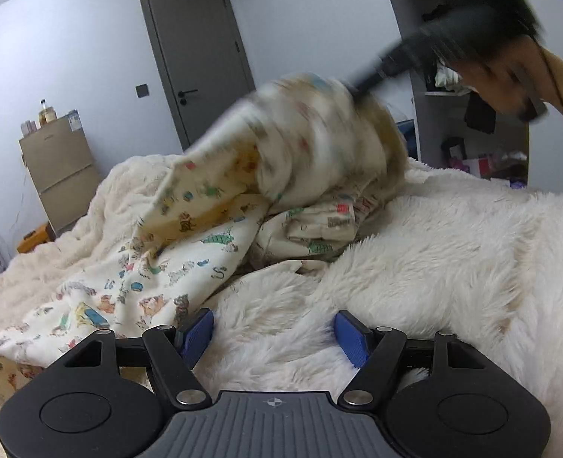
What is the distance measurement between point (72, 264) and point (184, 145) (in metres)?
1.62

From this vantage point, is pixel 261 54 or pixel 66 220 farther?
pixel 261 54

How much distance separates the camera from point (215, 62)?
6.376ft

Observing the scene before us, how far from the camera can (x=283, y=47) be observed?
178.8 cm

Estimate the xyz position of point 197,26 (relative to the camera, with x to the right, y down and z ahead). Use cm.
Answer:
(-65.5, -165.0, 174.3)

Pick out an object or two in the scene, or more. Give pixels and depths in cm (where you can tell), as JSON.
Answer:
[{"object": "grey door", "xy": [198, 58], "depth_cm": 184.8}, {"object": "beige cabinet", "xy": [60, 171], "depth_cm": 117.0}, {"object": "white fluffy blanket", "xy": [453, 253]}]

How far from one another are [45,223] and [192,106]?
4.536 feet

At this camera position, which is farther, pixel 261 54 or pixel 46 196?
pixel 261 54

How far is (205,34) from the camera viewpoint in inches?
71.08

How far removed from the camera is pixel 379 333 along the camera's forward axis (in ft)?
0.34

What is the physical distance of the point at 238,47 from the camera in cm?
200.9

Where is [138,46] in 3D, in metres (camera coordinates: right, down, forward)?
(-1.041, -1.387, 1.551)

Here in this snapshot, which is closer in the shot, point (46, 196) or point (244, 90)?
point (46, 196)

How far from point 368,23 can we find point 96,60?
1.82 m

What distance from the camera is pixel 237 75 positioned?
2096 mm

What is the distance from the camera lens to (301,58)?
68.91 inches

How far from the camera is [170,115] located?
188.7 cm

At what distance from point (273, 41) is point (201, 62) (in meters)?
0.58
